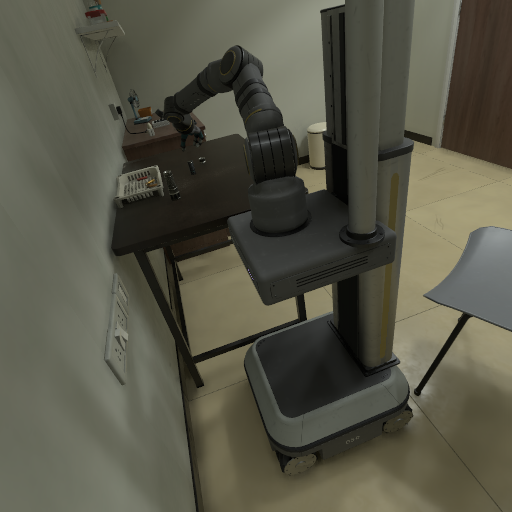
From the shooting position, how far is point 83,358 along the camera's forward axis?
55.8cm

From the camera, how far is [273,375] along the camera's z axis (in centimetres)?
107.4

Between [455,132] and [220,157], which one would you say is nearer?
[220,157]

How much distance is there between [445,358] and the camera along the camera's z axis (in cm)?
128.5

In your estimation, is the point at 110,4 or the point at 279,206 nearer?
the point at 279,206

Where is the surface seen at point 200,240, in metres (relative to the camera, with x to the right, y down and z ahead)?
(-0.370, -0.103, 2.168)

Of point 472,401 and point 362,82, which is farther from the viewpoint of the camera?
point 472,401

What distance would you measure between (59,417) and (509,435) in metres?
1.27

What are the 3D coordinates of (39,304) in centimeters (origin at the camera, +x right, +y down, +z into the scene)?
(-31.7, 7.1, 47.6)

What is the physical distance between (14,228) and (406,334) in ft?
4.67

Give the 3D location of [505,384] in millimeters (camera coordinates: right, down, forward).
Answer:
(891, 459, 1163)

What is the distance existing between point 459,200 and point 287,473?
2054mm

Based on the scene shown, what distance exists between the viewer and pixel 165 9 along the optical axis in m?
2.36

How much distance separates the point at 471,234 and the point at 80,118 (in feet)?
4.62

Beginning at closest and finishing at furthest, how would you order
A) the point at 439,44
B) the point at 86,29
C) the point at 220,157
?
the point at 220,157
the point at 86,29
the point at 439,44

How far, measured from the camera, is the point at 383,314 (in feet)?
2.93

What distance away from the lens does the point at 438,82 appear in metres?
2.81

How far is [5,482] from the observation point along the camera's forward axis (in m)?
0.32

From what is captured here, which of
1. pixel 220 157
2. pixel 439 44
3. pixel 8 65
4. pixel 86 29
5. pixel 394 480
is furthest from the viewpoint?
pixel 439 44

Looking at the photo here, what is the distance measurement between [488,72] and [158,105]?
8.239ft

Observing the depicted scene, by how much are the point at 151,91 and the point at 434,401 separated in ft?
9.02

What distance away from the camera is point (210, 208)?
40.19 inches

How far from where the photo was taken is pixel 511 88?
225.9cm
